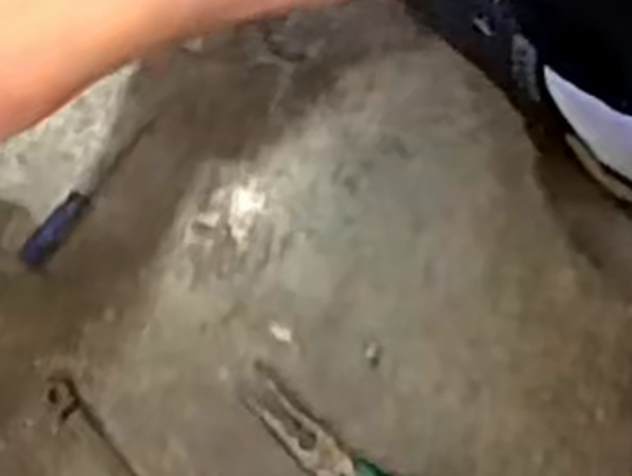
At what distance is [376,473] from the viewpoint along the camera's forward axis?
0.855 m

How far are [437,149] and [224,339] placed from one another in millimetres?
183

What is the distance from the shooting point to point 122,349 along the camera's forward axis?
0.886 metres

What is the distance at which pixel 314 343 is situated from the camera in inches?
34.96

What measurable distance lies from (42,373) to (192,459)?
4.33 inches

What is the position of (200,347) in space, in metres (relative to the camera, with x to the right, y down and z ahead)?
(-0.072, 0.068, 0.885)

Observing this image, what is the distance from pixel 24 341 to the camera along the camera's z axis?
0.897 meters

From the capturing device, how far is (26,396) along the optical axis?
894 millimetres

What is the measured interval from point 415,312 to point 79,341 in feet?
0.694

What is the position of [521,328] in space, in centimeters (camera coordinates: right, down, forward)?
(12.5, 5.5, 87.3)

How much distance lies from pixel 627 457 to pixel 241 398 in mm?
235

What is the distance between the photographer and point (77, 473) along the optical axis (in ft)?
2.919

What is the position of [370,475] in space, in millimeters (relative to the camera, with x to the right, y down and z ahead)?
(32, 141, 853)

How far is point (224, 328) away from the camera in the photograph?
0.888m

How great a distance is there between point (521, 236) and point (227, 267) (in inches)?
7.28

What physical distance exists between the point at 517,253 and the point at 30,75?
0.551 metres

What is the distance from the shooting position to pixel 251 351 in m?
0.885

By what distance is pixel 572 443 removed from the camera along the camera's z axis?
862 mm
